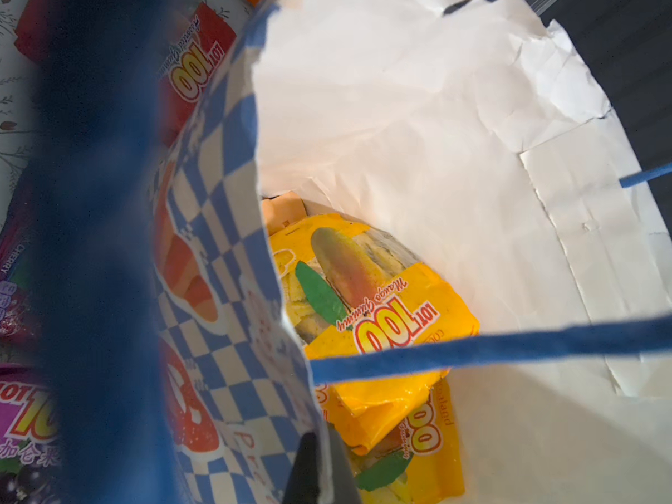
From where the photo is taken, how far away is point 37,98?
0.307m

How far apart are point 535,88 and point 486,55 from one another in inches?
1.47

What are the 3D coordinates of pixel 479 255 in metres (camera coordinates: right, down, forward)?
(0.100, 0.002, 0.267)

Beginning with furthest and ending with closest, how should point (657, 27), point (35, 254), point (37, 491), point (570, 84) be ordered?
point (657, 27) > point (35, 254) > point (37, 491) > point (570, 84)

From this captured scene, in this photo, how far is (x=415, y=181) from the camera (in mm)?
259

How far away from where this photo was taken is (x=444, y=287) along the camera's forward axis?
0.275 metres

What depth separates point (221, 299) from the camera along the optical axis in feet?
0.361

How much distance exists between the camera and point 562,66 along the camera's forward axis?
179mm

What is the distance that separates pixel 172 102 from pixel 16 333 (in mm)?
205

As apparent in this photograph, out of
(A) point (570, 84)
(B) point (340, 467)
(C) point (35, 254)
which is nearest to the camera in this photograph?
(B) point (340, 467)

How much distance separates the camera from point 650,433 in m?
0.220

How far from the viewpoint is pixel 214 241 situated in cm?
10.5

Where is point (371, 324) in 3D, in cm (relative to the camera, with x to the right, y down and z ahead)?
(2.3, 4.4, 24.8)

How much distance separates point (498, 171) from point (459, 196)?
0.029 metres

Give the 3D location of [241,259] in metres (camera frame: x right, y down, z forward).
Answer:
(-0.025, 0.002, 0.097)

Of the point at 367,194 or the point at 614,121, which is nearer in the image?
the point at 614,121

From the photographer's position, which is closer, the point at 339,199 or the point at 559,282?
the point at 559,282

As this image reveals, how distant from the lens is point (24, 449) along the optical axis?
21.3 centimetres

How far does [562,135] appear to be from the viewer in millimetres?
212

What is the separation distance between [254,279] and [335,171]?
0.631 feet

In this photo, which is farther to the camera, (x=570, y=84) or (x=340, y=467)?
(x=570, y=84)

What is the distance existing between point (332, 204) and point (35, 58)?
11.47 inches

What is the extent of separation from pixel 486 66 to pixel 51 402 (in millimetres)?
305
